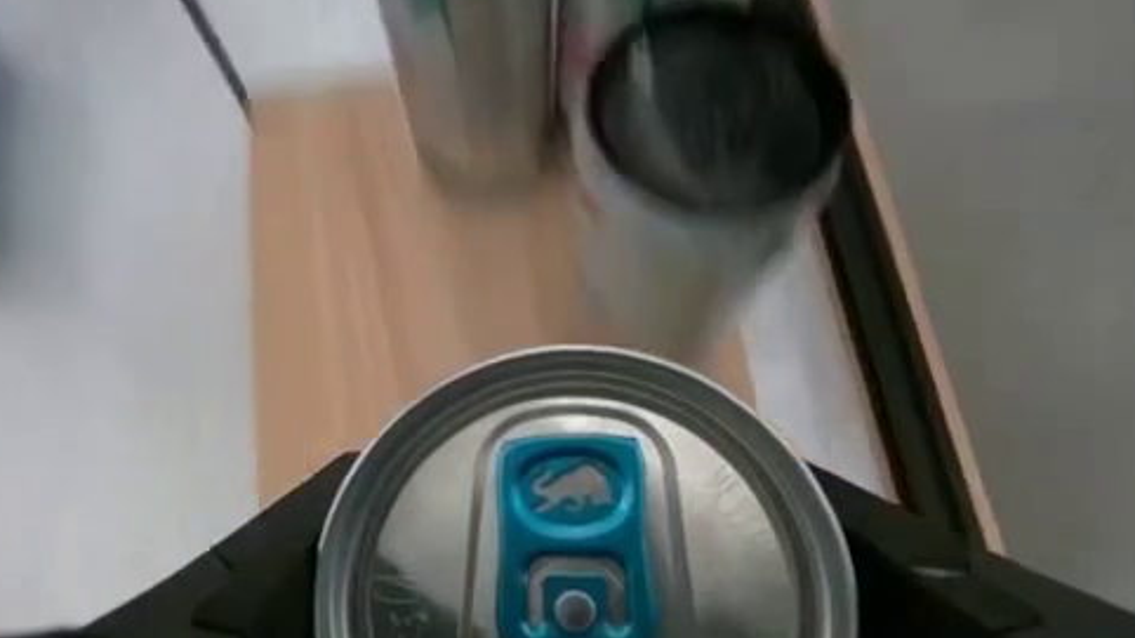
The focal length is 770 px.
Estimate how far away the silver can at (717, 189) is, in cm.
16.7
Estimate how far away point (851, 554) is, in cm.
8.1
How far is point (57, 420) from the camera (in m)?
0.362
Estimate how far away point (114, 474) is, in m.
0.353
